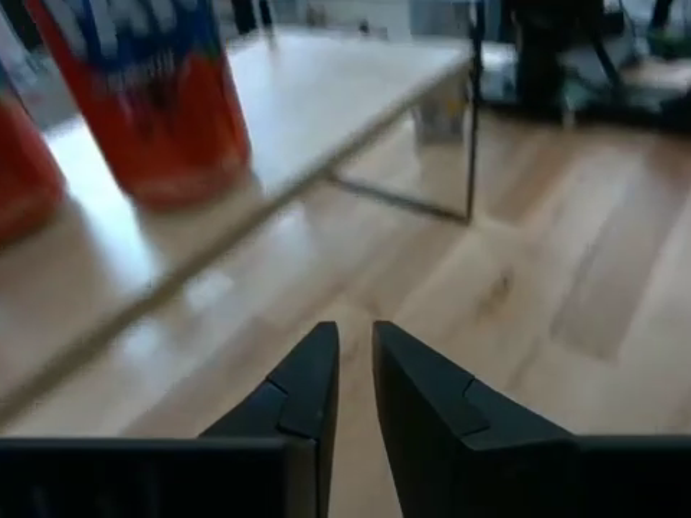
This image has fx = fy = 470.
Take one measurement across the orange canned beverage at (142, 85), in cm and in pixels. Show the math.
Real span ≈ 6.2 cm
Edges: (85, 115), (222, 45)
Apparent span = √((222 − 85)² + (115 − 45)²) = 154 px
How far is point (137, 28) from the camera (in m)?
0.17
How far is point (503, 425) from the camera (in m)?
0.06
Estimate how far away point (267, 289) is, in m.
0.38
